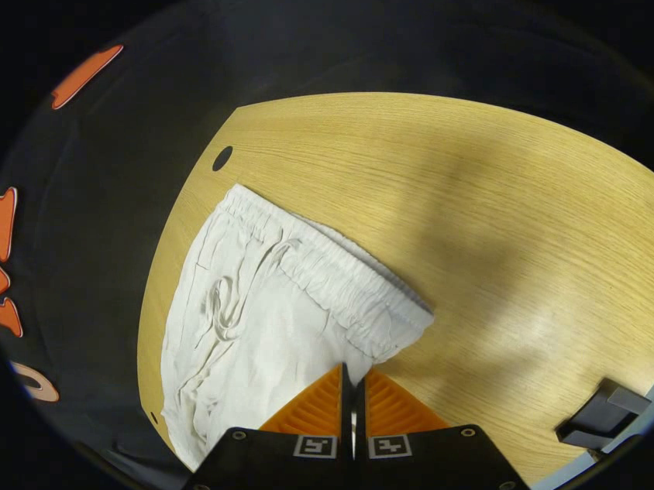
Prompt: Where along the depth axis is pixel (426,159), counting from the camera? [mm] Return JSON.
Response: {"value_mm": 180}

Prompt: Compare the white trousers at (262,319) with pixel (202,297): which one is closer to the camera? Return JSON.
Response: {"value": "white trousers at (262,319)"}

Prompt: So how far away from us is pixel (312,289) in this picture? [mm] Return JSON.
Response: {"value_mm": 184}

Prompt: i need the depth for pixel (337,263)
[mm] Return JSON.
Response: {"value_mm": 181}

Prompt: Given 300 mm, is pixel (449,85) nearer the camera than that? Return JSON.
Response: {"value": false}

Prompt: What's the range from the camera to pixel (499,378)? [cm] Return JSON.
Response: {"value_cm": 10.2}

